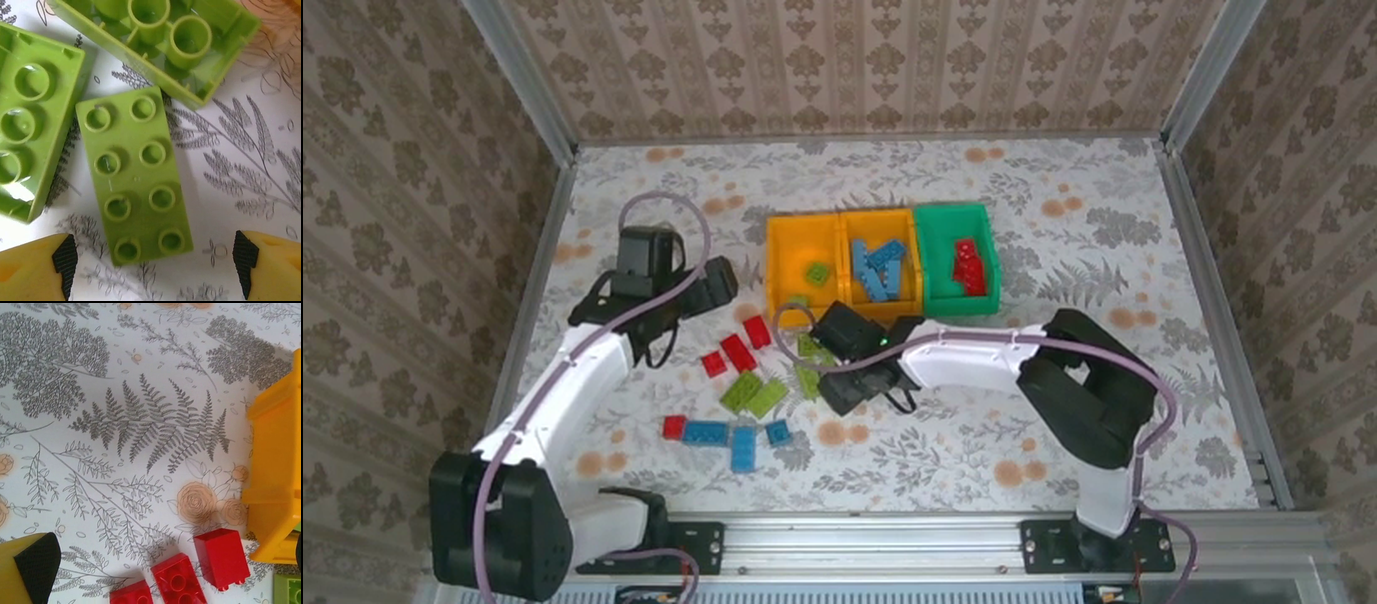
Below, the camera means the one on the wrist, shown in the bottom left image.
Prompt: What is the fingertip distance to the orange bin near (x=277, y=466)?
A) 5.5 in B) 3.0 in C) 10.3 in
Response: A

